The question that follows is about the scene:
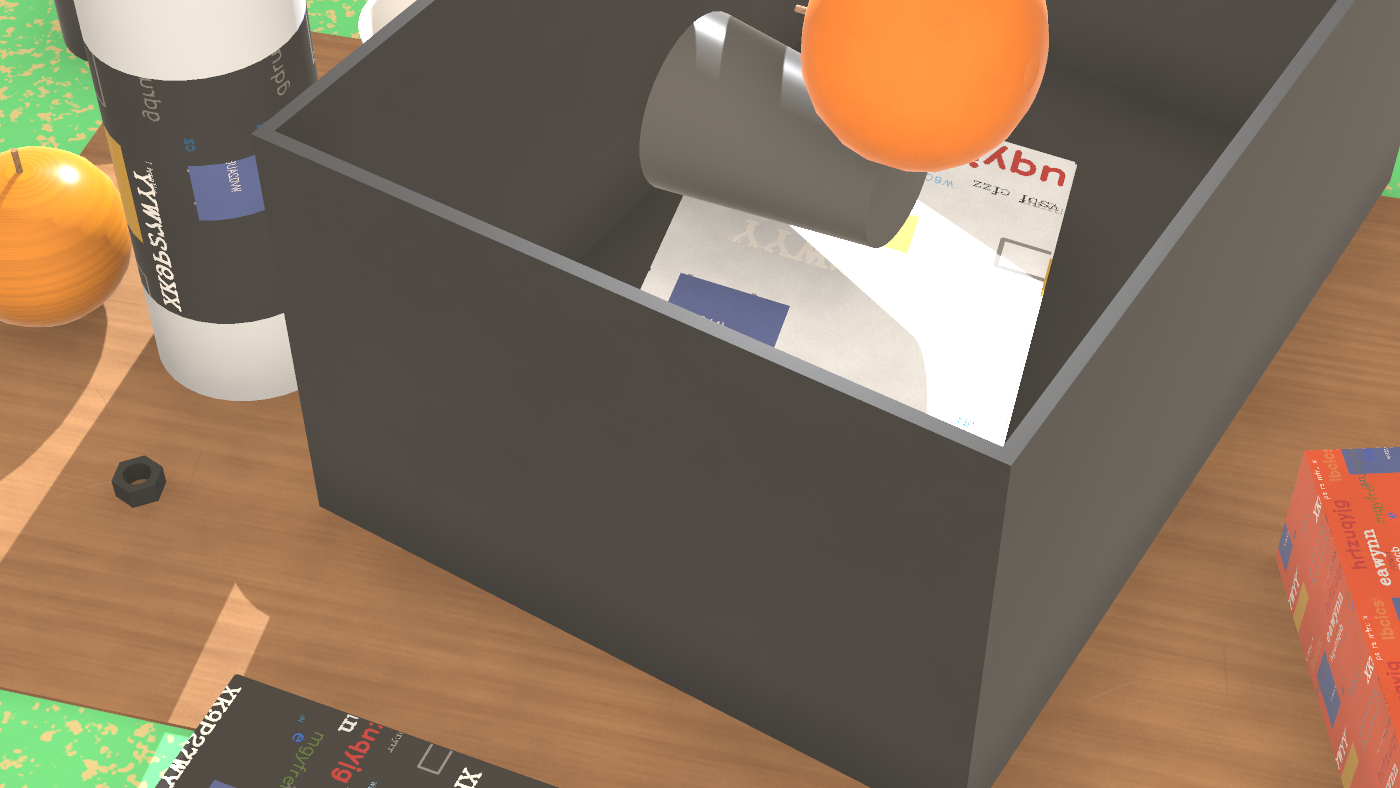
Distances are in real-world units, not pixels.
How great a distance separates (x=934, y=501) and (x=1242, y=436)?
25.6 cm

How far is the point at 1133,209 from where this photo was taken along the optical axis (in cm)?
92.3

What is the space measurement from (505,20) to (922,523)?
0.262 m

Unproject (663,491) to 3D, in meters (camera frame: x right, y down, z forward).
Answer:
(-0.011, 0.030, 0.689)

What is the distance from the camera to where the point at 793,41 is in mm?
999

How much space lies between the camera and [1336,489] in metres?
0.741

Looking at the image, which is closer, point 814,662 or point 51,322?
point 814,662

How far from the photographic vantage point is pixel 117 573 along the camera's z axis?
792 mm

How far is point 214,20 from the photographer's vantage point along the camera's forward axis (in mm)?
732

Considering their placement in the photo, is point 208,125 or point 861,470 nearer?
point 861,470

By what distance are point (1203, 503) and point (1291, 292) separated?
0.093 meters

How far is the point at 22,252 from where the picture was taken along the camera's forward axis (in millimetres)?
835

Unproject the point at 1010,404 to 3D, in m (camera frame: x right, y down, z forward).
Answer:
(0.108, 0.004, 0.790)

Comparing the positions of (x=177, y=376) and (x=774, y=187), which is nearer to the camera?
(x=774, y=187)

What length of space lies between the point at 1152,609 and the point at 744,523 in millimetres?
179

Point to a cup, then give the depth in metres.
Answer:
(762, 139), 0.786 metres

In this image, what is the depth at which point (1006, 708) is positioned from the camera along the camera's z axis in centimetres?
70.1

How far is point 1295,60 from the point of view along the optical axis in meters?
0.717
